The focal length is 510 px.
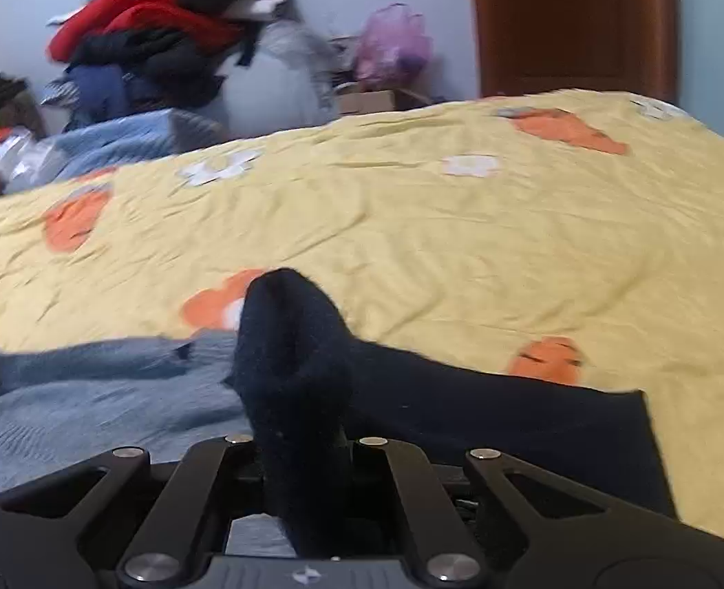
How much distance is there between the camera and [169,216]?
48.9 cm

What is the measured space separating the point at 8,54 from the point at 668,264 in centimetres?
294.3

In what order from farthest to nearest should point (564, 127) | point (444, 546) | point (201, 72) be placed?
1. point (201, 72)
2. point (564, 127)
3. point (444, 546)

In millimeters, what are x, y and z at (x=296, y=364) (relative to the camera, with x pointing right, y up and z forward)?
(-11, -12, 89)

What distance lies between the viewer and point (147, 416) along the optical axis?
261 mm

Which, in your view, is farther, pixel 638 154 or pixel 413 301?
pixel 638 154

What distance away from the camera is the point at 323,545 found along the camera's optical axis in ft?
0.31

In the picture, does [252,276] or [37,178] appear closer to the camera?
[252,276]

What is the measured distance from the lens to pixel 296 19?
6.612 feet

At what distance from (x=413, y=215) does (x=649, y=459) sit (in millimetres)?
276

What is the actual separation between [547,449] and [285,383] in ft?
0.54

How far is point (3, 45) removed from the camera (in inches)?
77.64

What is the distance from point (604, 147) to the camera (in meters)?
0.49

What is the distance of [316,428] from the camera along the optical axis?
88 millimetres

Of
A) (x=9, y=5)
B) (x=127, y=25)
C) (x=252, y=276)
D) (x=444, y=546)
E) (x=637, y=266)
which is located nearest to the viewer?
(x=444, y=546)

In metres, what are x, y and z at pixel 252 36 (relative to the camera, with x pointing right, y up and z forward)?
(-0.381, 0.952, 1.691)

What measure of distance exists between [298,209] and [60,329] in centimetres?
23.3

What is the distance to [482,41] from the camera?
78.74 inches

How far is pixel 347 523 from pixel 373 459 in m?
0.01

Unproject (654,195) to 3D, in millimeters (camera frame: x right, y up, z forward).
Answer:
(264, 86, 398)

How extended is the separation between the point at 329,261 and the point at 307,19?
6.693 ft

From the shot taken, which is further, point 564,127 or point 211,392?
point 564,127

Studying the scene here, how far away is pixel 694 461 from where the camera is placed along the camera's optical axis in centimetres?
19.7
